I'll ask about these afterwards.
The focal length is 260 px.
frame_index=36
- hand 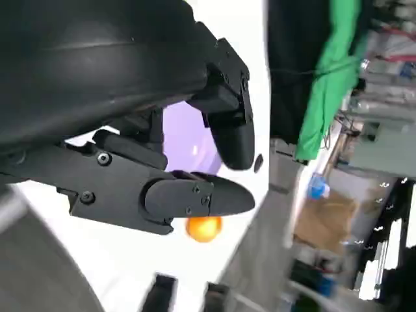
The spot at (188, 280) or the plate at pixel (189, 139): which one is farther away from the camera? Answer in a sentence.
From the camera's viewpoint, the farther of the spot at (188, 280) and the plate at pixel (189, 139) is the spot at (188, 280).

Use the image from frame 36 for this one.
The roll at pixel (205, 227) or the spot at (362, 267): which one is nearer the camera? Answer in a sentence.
Between the roll at pixel (205, 227) and the spot at (362, 267), the one more in the foreground is the roll at pixel (205, 227).

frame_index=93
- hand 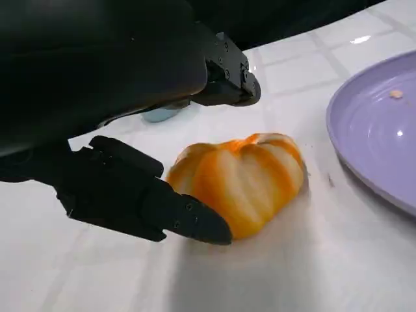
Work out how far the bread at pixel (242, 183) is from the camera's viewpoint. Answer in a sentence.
The bread at pixel (242, 183) lies at roughly 15.5 cm from the camera.

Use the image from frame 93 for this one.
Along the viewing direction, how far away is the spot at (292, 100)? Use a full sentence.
The distance from the camera to the spot at (292, 100) comes out to 28.3 cm.

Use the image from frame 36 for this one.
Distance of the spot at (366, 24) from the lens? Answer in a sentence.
The spot at (366, 24) has a depth from the camera of 92.8 cm.

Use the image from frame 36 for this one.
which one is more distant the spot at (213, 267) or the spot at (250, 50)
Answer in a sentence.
Of the spot at (213, 267) and the spot at (250, 50), the one with the larger depth is the spot at (213, 267).

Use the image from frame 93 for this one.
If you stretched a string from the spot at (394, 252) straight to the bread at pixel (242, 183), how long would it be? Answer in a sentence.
Going straight from the spot at (394, 252) to the bread at pixel (242, 183) covers 9.2 cm.

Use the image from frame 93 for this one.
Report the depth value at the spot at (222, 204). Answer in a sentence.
Measured from the camera, the spot at (222, 204) is 15.0 cm away.

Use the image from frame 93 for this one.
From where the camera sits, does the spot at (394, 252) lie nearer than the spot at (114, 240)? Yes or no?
Yes

